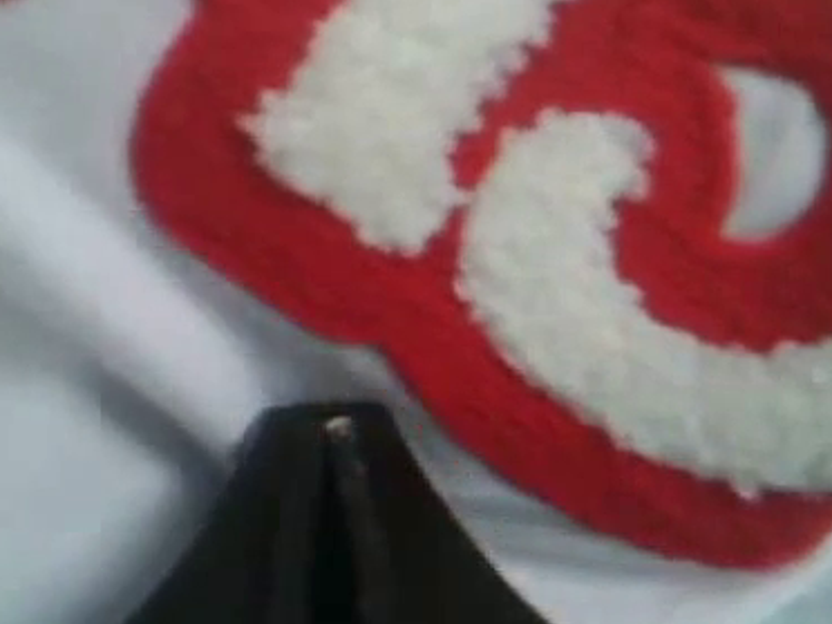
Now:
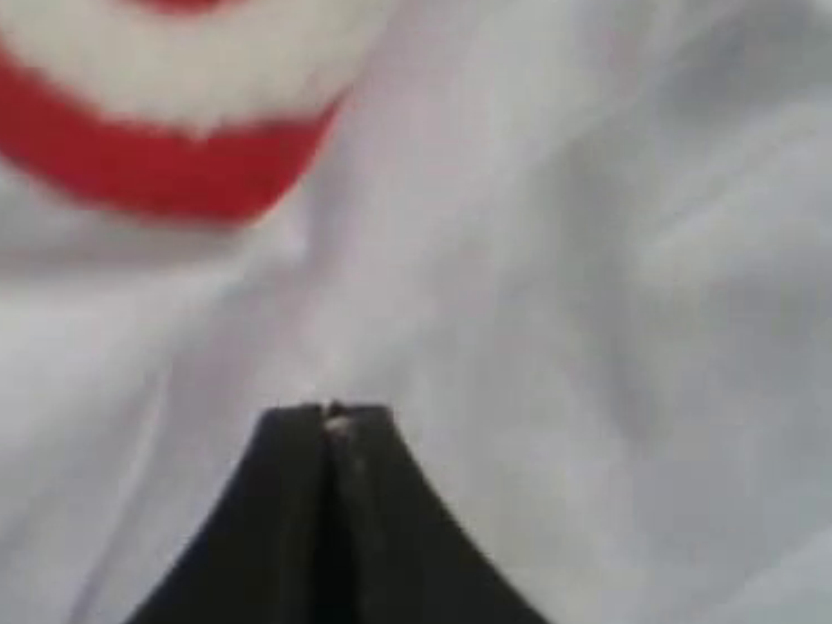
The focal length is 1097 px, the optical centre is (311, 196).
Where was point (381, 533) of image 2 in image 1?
on the gripper
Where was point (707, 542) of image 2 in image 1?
out of view
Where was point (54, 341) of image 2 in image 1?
hidden
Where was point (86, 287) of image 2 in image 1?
hidden
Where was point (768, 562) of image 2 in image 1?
out of view
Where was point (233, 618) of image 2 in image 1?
on the gripper
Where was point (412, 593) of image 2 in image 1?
on the gripper
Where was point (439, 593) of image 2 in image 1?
on the gripper
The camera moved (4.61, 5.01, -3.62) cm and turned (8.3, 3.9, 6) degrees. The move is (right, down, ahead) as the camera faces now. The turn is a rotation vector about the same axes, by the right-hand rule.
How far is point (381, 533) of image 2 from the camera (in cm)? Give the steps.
In image 1: it moves with the camera, so can't triangulate
Depth ≈ 8.8 cm
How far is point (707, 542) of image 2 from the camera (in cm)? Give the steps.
In image 1: out of view, so can't triangulate
Depth ≈ 19.6 cm
